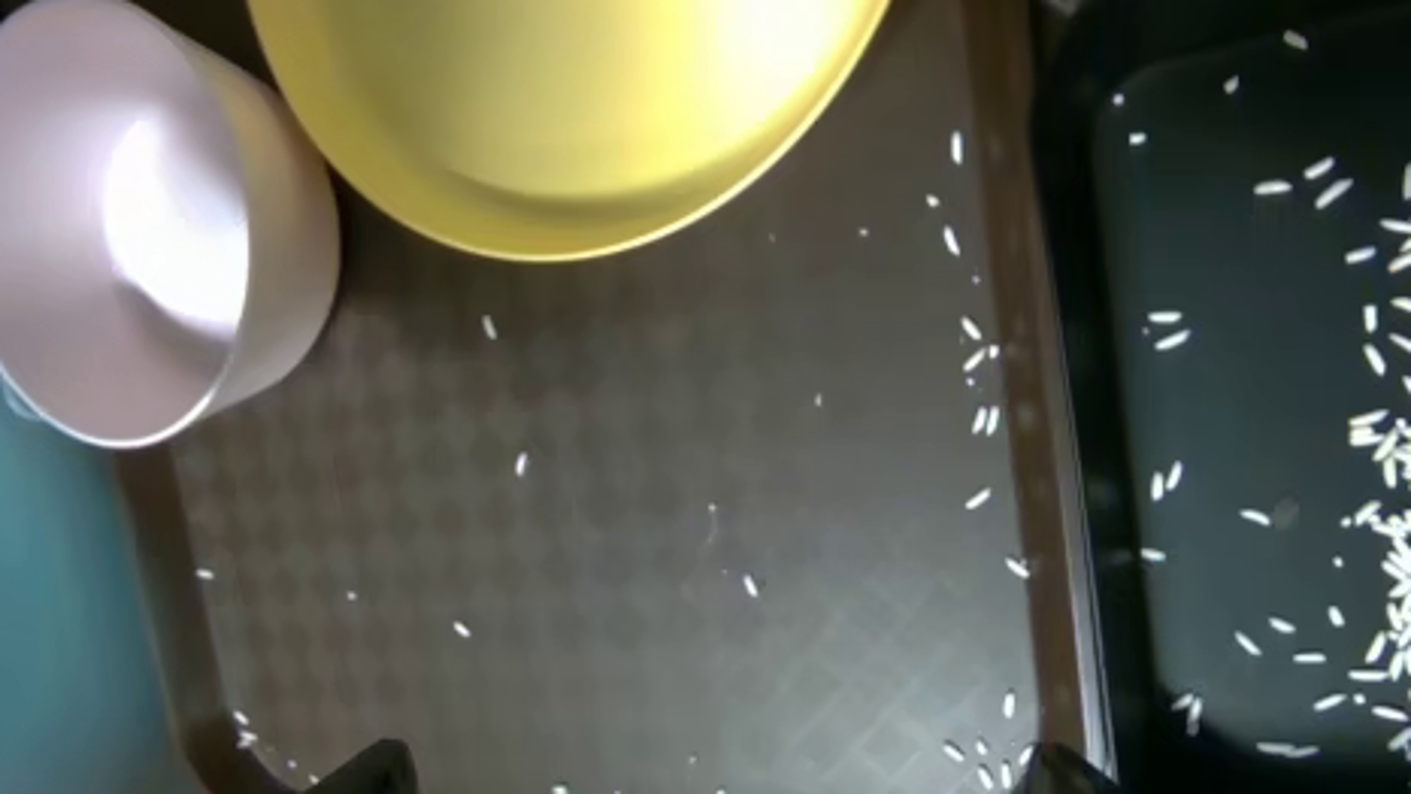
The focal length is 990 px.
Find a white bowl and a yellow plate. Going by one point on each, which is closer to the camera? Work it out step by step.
White bowl: pixel (134, 174), depth ~ 31.0 cm
Yellow plate: pixel (552, 80), depth ~ 25.3 cm
Comparison: 25.3 < 31.0
Closer to the camera: yellow plate
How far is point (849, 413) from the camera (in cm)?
24.0
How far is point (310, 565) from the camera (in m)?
0.315
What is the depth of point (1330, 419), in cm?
20.3
